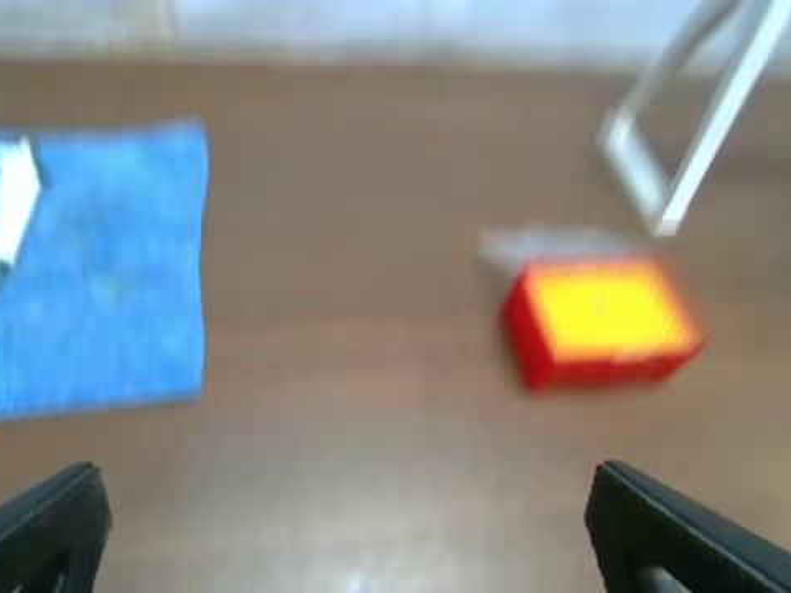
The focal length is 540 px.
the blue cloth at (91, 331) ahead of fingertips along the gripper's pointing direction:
28.6 cm
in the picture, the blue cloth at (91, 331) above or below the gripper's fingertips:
above
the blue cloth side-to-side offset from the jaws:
21.4 cm to the left
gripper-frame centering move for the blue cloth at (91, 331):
21.4 cm to the left, 14.0 cm down
